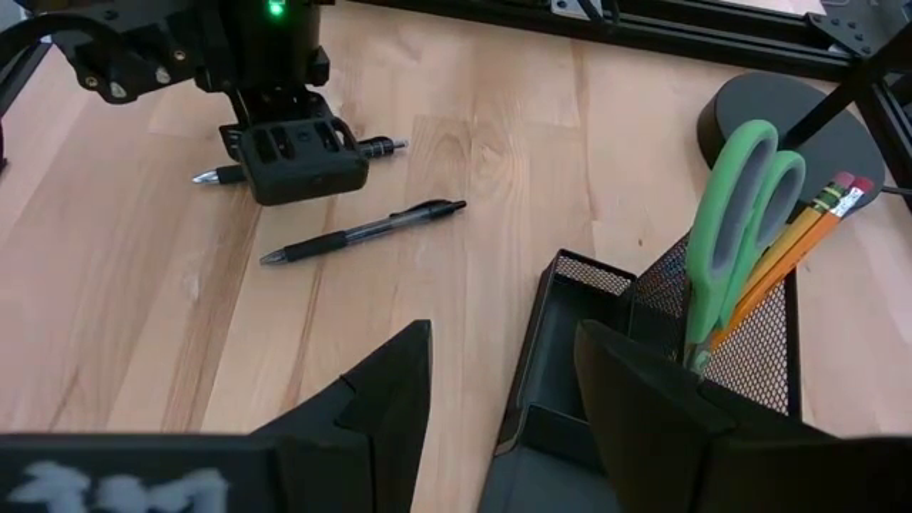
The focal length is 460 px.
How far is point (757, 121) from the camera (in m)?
0.184
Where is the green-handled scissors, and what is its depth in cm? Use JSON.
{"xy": [755, 184], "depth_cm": 19.1}
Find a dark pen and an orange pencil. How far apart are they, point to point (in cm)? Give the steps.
Dark pen: at (435, 208), depth ~ 32.2 cm
Orange pencil: at (862, 184), depth ~ 21.1 cm
Gap across the image ~ 20.4 cm
Depth gap = 32.2 - 21.1 = 11.1 cm
Total distance = sqrt(gap across the image**2 + depth gap**2) = sqrt(20.4**2 + 11.1**2) = 23.2 cm
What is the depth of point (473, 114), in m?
0.378
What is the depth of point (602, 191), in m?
0.361
